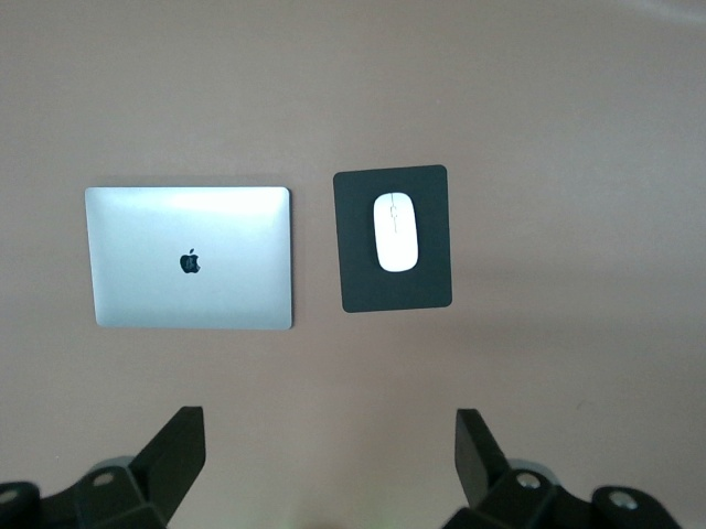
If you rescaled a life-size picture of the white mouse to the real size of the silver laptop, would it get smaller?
No

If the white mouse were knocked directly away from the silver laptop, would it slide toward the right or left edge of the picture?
Right

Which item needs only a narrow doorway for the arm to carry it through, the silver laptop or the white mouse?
The white mouse

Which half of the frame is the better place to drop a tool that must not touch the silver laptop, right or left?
Right

